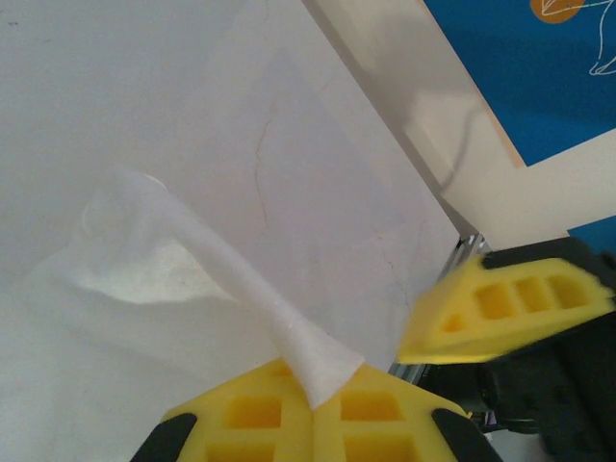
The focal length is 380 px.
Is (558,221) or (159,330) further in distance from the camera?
(558,221)

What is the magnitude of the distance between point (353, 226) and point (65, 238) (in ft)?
1.017

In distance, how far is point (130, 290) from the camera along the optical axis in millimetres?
288

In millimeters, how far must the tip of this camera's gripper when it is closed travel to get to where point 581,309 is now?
86

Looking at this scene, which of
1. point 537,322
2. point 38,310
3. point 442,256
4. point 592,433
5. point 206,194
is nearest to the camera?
point 537,322

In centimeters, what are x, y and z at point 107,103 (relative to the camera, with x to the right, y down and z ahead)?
(-17.7, -11.2, 33.1)

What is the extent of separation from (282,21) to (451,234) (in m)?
0.416

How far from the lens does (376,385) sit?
0.239 feet

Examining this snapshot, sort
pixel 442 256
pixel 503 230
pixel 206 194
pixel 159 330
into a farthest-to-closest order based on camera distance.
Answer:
pixel 503 230, pixel 442 256, pixel 206 194, pixel 159 330

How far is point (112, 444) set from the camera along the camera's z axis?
0.822 ft

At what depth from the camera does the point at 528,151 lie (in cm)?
57.3

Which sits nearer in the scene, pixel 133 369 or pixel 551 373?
pixel 551 373

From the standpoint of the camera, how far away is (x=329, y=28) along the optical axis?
62.1cm

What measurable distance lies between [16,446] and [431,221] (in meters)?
0.540

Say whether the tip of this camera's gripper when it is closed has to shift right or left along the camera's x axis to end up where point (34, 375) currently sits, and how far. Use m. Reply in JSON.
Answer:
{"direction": "left", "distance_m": 0.175}

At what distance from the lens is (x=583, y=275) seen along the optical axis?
0.120 m

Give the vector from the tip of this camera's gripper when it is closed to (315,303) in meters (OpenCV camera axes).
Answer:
(0.005, 0.042, 0.305)

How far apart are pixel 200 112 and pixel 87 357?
0.824 feet

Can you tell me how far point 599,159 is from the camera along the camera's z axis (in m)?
0.530

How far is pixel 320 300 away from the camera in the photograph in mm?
405

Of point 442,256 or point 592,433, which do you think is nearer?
point 592,433

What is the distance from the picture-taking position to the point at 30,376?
0.236 meters

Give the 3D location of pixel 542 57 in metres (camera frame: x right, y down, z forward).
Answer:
(0.316, -0.234, 0.507)

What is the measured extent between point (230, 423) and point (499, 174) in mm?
650

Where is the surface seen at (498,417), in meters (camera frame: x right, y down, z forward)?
(0.192, 0.189, 0.380)

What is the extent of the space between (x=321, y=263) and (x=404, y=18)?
411mm

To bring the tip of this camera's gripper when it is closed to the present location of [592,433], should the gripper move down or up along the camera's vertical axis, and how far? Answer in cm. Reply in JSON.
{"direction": "down", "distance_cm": 3.9}
